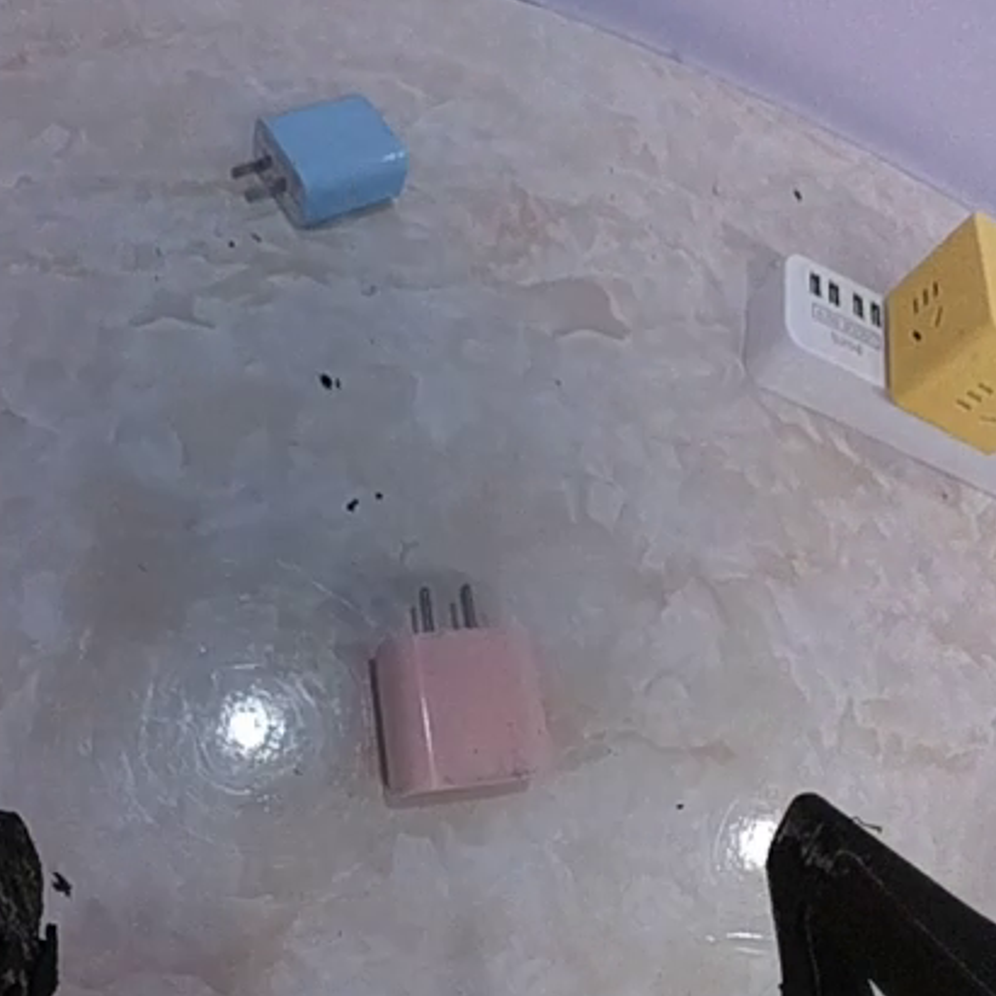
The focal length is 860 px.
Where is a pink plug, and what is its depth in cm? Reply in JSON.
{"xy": [456, 713], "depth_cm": 21.1}
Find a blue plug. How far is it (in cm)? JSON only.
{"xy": [330, 161], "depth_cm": 29.0}
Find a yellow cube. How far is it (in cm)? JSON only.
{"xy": [989, 330], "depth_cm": 23.6}
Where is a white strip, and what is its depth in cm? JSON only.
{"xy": [839, 328], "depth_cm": 29.9}
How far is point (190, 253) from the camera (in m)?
0.292
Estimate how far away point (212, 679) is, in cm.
23.0
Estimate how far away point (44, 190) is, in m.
0.293
